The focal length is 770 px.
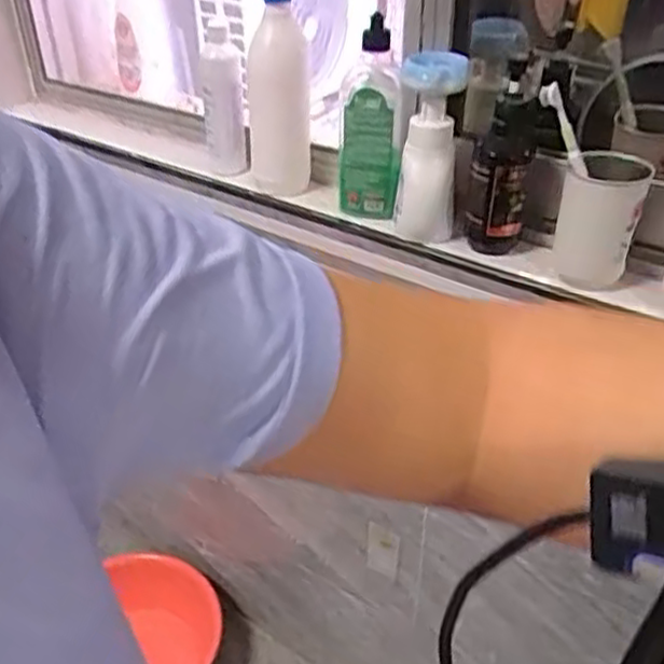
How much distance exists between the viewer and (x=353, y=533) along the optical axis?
124.9 cm

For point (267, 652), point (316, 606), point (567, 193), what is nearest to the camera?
point (567, 193)

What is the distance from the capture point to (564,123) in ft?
2.545

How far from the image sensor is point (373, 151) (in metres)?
0.910

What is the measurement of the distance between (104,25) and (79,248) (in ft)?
3.996

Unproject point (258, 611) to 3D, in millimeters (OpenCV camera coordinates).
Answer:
(-156, 590, 1598)

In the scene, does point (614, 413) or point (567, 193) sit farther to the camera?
point (567, 193)

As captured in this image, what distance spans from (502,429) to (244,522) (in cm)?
128.6

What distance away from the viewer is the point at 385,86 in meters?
0.908

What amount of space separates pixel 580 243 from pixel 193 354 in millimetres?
707

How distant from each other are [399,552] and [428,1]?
78.6 centimetres

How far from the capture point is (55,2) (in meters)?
1.309

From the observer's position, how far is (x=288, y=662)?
62.88 inches

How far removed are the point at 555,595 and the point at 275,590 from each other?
2.181 feet

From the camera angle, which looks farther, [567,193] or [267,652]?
[267,652]

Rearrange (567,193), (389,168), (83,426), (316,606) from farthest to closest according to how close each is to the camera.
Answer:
(316,606) > (389,168) > (567,193) > (83,426)

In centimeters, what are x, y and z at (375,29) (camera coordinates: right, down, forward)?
(4.7, -32.8, 85.4)

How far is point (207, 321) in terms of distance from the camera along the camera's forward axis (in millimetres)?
227

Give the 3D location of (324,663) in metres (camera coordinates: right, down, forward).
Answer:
(-0.014, 0.666, 1.524)

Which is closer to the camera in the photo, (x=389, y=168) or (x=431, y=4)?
(x=431, y=4)

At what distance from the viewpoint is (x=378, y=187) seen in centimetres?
92.8

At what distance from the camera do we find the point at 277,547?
144.8 centimetres

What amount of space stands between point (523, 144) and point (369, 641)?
3.153 feet
